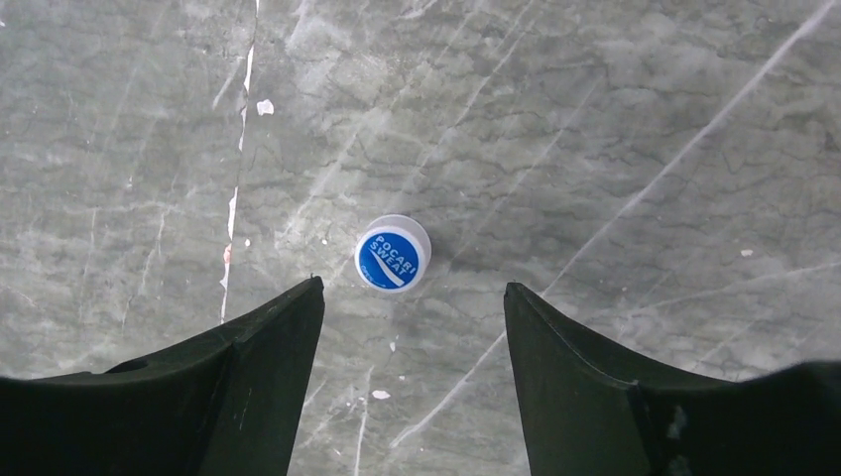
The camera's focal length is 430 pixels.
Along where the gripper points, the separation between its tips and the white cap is 23 millimetres.
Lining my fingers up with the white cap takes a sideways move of 8 millimetres to the left.
